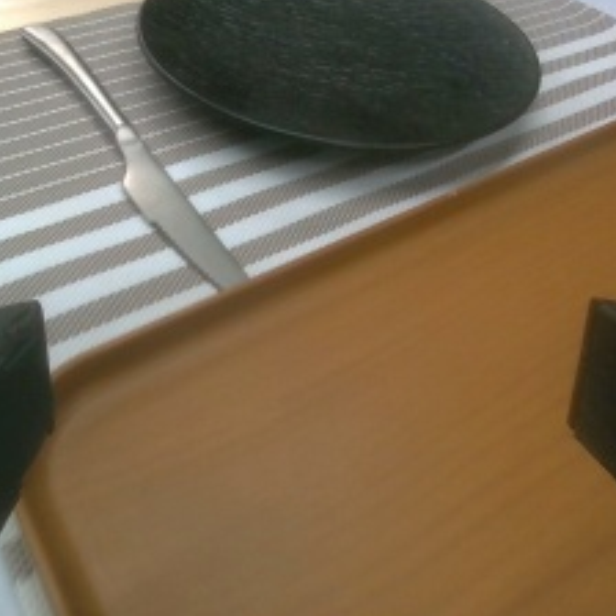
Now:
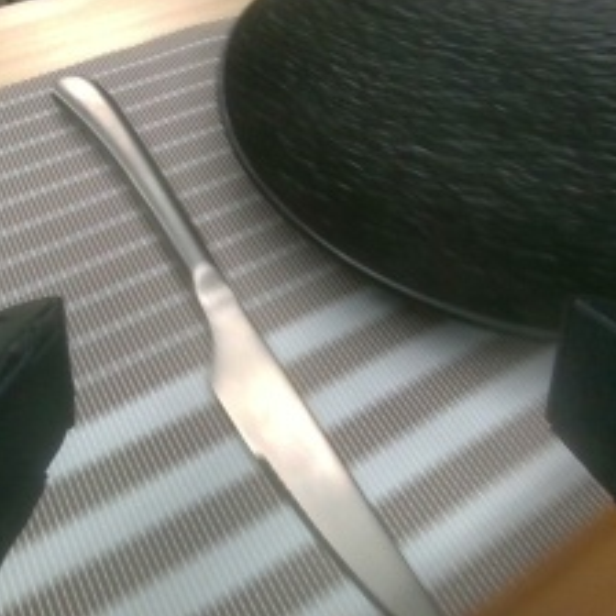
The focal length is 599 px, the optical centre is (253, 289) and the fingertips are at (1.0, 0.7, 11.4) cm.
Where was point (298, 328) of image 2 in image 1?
[188, 163]
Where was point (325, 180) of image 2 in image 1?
[212, 77]
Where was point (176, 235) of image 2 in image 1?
[106, 113]
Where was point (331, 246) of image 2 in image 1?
[219, 106]
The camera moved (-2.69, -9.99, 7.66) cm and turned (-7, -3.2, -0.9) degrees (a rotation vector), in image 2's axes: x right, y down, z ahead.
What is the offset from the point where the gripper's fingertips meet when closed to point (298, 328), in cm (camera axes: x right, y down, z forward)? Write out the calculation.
In image 1: (188, 163)
Lens distortion: small
Without the rotation = (188, 163) rotated by (7, 3.2, 0.9) degrees = (223, 84)
Parallax in y = 84 − 328 = -244 px
Pixels from centre = 84 − 289 = -205 px
Depth = (focal length × move down − pixels from centre × move ahead) ÷ parallax = (599 × (-9.99) − (-205) × 7.66) ÷ (-244) = (-5984.01 − (-1570.3)) ÷ (-244) = -4413.71 ÷ (-244) = 18.1 cm
Right of the camera = (x − centre x) × depth ÷ focal length = (298 − 253) × 18.1 ÷ 599 = 1.4 cm
Down from the camera = (y − centre y) × depth ÷ focal length = (328 − 289) × 18.1 ÷ 599 = 1.2 cm
Offset = (right, down, depth) − fingertips = (1.4, 1.2, 18.1) − (1.0, 0.7, 11.4) = (0.4, 0.5, 6.7) cm
If I closed now, would that point be between the fingertips? no
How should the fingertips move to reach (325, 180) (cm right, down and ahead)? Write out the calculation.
In image 1: (212, 77)
Lens distortion: small
Without the rotation = (212, 77) rotated by (7, 3.2, 0.9) degrees = (248, -9)
Parallax in y = -9 − 180 = -189 px
Pixels from centre = -9 − 289 = -298 px
Depth = (focal length × move down − pixels from centre × move ahead) ÷ parallax = (599 × (-9.99) − (-298) × 7.66) ÷ (-189) = (-5984.01 − (-2282.68)) ÷ (-189) = -3701.33 ÷ (-189) = 19.6 cm
Right of the camera = (x − centre x) × depth ÷ focal length = (325 − 253) × 19.6 ÷ 599 = 2.4 cm
Down from the camera = (y − centre y) × depth ÷ focal length = (180 − 289) × 19.6 ÷ 599 = -3.6 cm
Offset = (right, down, depth) − fingertips = (2.4, -3.6, 19.6) − (1.0, 0.7, 11.4) = (1.4, -4.3, 8.2) cm
If I closed now, would that point be between the fingertips? no
